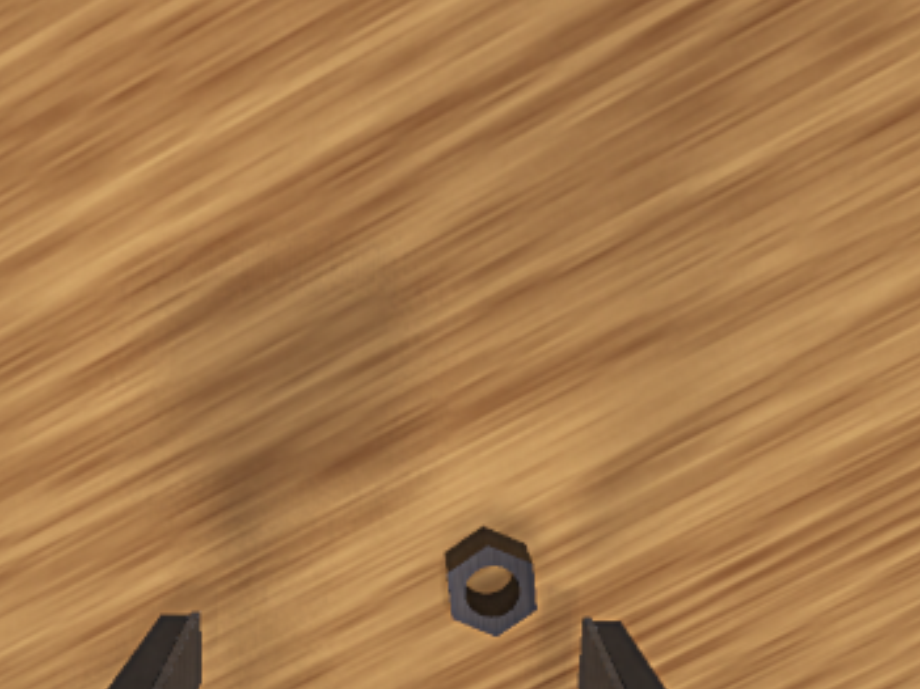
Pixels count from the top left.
Q: Say which of the nut and the surface at 661,208 is closer to the gripper's fingertips.
A: Looks like the nut.
Q: Say which of the surface at 541,522 and the surface at 66,546 is closer to the gripper's fingertips.
A: Looks like the surface at 541,522.
